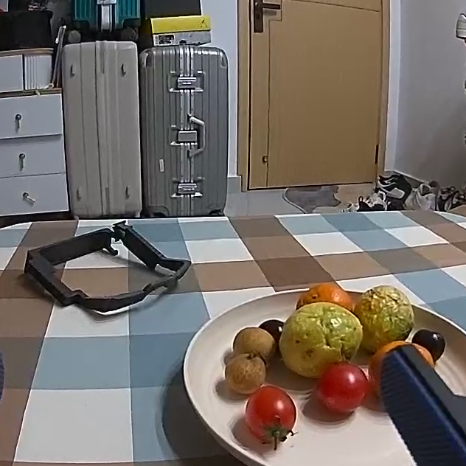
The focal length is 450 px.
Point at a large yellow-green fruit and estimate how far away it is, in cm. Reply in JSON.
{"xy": [323, 334], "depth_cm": 25.5}
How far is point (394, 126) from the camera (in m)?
2.55
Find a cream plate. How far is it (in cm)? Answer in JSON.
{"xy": [356, 453], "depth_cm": 20.8}
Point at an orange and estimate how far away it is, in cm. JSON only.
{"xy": [327, 290], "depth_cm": 31.2}
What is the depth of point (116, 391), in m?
0.27
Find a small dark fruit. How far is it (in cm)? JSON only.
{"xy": [430, 341], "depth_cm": 27.0}
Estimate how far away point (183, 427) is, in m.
0.24
